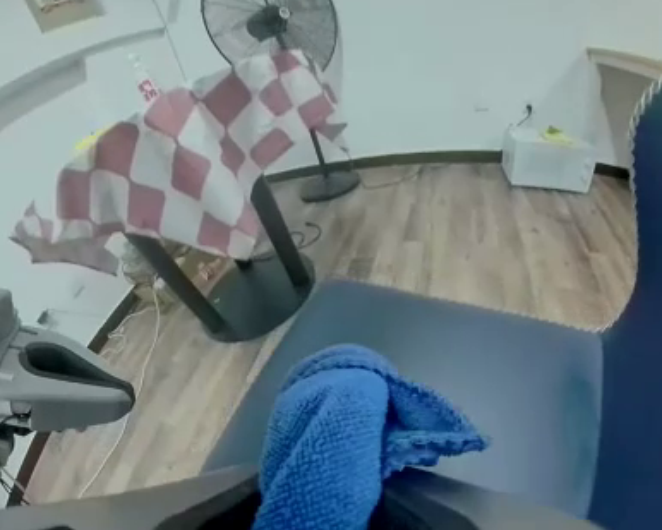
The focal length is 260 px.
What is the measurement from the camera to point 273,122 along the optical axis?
483 mm

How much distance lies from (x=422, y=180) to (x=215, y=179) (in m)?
1.436

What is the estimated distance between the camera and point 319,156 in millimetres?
1757

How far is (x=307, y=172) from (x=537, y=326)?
2.067m

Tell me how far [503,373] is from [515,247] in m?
0.946

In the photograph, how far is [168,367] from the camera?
0.946 meters

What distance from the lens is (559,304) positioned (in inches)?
27.78

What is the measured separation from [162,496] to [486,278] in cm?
102.6

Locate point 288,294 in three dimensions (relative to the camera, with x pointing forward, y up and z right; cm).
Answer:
(107.1, -11.9, -17.6)

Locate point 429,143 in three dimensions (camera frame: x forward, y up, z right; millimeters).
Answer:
(1686, 836, 652)

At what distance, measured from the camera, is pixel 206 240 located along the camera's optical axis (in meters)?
0.465

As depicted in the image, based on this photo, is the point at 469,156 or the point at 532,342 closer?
the point at 532,342

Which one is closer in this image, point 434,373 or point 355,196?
point 434,373

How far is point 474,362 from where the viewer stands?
9.55 inches

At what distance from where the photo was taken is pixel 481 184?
4.579 feet

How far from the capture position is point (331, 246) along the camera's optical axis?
127.5cm

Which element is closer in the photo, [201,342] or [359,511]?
[359,511]

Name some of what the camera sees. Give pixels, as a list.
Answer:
- cloth [324, 438]
